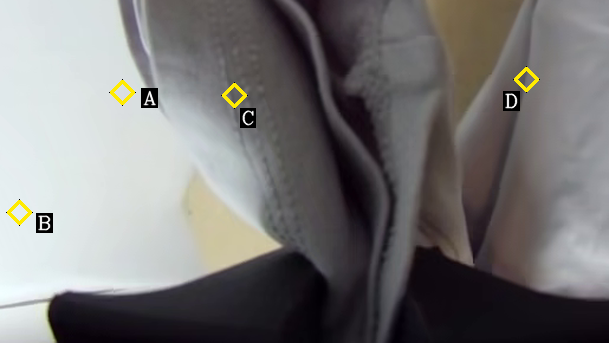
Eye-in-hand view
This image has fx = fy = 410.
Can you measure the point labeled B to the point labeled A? 0.252 metres
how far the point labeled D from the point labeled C 0.163 metres
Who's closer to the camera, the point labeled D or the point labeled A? the point labeled D
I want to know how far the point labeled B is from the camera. 0.445 metres
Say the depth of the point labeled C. 0.079 metres
